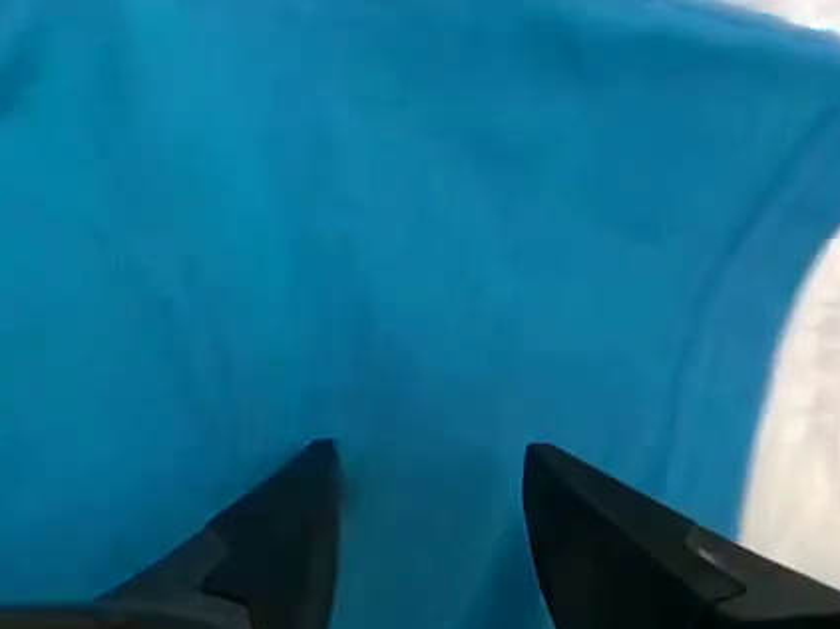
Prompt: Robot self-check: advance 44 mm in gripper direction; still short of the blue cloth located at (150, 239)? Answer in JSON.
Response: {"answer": false}

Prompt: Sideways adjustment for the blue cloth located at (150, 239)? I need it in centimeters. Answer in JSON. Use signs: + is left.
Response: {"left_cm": 5.0}

